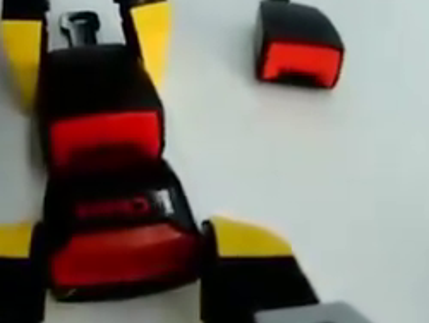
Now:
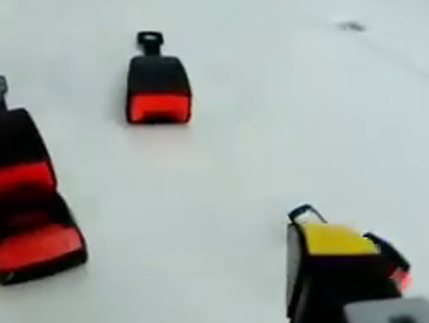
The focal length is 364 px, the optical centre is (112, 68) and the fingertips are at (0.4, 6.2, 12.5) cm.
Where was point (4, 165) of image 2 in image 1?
[89, 112]
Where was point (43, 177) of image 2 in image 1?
[147, 135]
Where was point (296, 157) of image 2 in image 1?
out of view
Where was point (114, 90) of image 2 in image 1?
[237, 38]
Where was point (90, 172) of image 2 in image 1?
[208, 133]
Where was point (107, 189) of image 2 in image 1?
[232, 158]
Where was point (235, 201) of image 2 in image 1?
[396, 201]
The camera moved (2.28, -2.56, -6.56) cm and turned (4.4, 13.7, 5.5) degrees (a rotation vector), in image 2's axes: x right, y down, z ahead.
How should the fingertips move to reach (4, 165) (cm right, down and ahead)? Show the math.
Same point in image 1: (89, 112)
Lens distortion: too large to triangulate
Estimated depth ≈ 19.8 cm
Right of the camera ≈ -6.2 cm
Down from the camera ≈ 5.6 cm
Offset = (right, down, depth) - fingertips = (-6.2, 5.6, 19.8) - (0.4, 6.2, 12.5) = (-6.6, -0.6, 7.3) cm
Would closing now pinch that exact spot? no
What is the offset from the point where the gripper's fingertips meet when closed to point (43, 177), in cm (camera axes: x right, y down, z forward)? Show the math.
Same point in image 1: (147, 135)
Lens distortion: too large to triangulate
Estimated depth ≈ 20.3 cm
Right of the camera ≈ -4.0 cm
Down from the camera ≈ 6.3 cm
Offset = (right, down, depth) - fingertips = (-4.0, 6.3, 20.3) - (0.4, 6.2, 12.5) = (-4.4, 0.1, 7.8) cm
Would closing now pinch that exact spot? no
